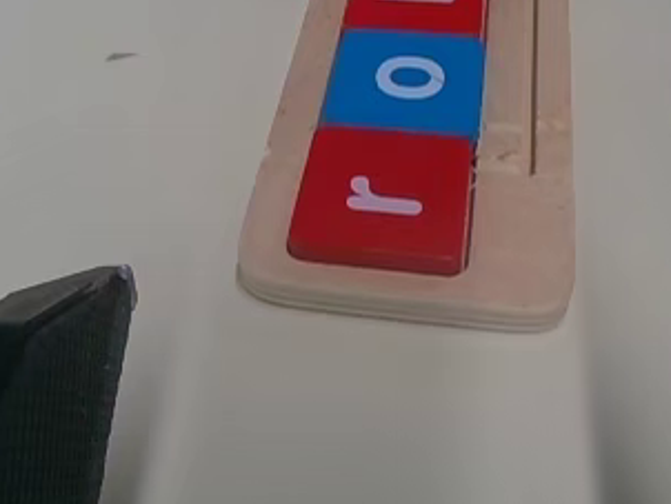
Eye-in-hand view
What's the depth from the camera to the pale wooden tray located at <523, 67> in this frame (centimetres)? about 20cm
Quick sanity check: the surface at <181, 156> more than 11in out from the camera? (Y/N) N
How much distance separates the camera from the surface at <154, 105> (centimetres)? about 19cm
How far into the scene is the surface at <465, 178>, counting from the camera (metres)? about 0.17m
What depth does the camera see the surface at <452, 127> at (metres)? about 0.18m
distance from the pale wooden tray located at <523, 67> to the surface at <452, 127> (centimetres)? about 3cm
